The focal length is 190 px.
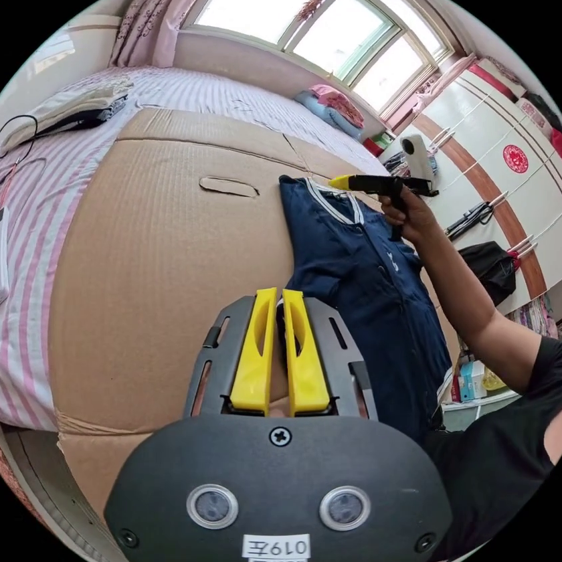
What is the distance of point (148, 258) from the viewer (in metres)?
0.251

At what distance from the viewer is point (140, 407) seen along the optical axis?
15.8cm

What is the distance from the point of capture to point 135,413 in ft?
0.494

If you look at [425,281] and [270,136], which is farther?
[425,281]

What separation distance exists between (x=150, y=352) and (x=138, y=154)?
478mm

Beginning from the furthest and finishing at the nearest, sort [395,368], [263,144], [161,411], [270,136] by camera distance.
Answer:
[270,136]
[263,144]
[395,368]
[161,411]

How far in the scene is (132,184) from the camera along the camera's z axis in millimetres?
291

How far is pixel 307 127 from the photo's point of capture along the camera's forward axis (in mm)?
1239

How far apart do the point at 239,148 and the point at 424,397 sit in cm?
97.0

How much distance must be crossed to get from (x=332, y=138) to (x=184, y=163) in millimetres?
1607

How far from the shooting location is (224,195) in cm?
39.3

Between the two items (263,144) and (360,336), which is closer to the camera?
(360,336)

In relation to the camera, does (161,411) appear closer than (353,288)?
Yes

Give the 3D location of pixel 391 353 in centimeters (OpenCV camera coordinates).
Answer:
(26.9, 17.2, 39.1)

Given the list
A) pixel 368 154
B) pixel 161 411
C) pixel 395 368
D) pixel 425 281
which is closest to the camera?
pixel 161 411

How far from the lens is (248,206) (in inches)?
16.22

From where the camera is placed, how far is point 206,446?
4.0 centimetres

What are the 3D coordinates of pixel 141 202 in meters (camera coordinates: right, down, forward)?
(-0.267, -0.155, 0.286)

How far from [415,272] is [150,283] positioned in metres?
0.918

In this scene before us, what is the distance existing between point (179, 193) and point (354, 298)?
45.4 centimetres

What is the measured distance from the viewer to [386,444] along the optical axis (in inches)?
1.62

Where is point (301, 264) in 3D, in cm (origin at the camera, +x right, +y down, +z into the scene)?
(4.1, -3.4, 38.1)

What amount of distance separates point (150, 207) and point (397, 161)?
3543mm
